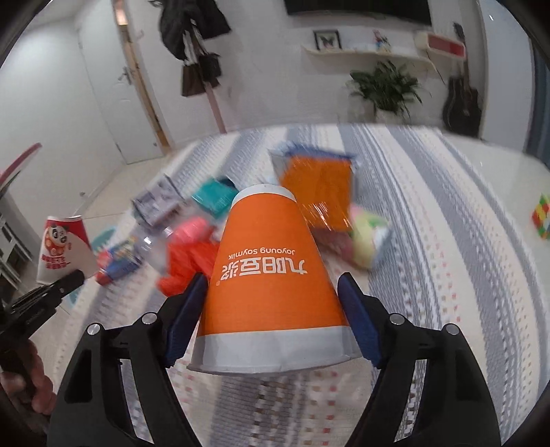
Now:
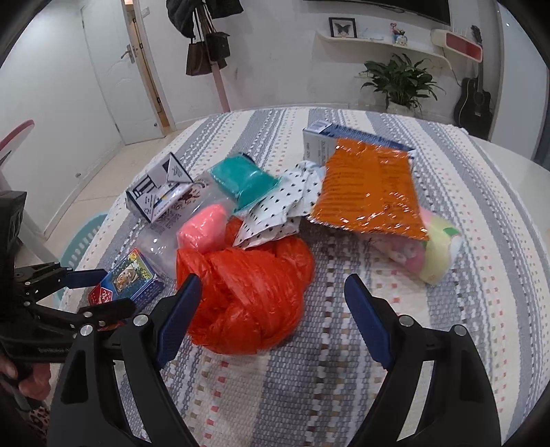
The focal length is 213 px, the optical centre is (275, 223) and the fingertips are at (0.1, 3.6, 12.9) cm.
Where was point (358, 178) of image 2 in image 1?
[303, 186]
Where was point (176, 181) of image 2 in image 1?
[170, 196]
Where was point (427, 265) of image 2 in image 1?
[358, 253]
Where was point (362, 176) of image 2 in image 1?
[307, 185]
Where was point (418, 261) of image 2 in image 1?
[349, 250]
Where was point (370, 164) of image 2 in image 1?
[314, 174]
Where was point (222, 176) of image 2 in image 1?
[201, 198]
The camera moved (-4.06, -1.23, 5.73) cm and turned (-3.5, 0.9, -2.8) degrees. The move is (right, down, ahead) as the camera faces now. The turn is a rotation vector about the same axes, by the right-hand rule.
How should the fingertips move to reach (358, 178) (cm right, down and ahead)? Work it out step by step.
In image 1: (303, 186)
Lens distortion: too large to triangulate
Depth ≈ 15.7 cm
Right of the camera ≈ 6.6 cm
Down from the camera ≈ -3.6 cm
Offset = (right, down, depth) - fingertips = (6.6, -3.6, 15.7) - (0.1, 3.6, 12.9) = (6.5, -7.2, 2.8) cm
Is that point where the fingertips would close? no
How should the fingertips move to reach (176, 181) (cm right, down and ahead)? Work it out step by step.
In image 1: (170, 196)
Lens distortion: too large to triangulate
Depth ≈ 17.1 cm
Right of the camera ≈ -8.7 cm
Down from the camera ≈ -3.7 cm
Offset = (right, down, depth) - fingertips = (-8.7, -3.7, 17.1) - (0.1, 3.6, 12.9) = (-8.8, -7.3, 4.2) cm
Is that point where the fingertips would close? no
